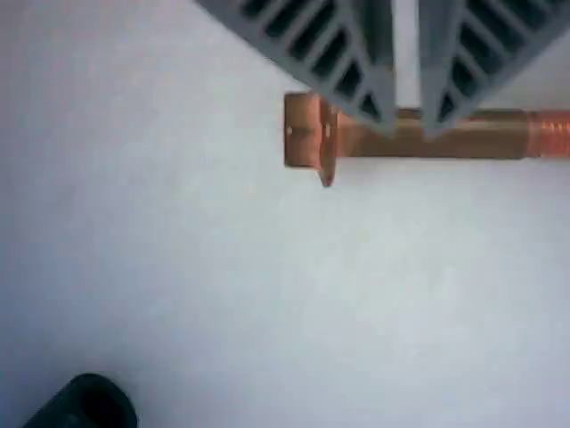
Input: Measure how far the surface at (163, 77) and the surface at (110, 50) are from each other. Report lengths in m.
Output: 0.033
Input: Estimate depth: the surface at (163, 77). Report lengths in m.
Output: 0.227
Input: Camera distance of the surface at (163, 57), in m?
Output: 0.227
Input: Could you check if the surface at (85, 55) is closer to the camera than 0.3 m? Write 1 for yes and 0 for no.
Output: 1
Input: distance from camera to the surface at (110, 50), in m?
Output: 0.226
Input: how far apart the surface at (85, 55) and the surface at (163, 57)
Report lengths in m.
Output: 0.043
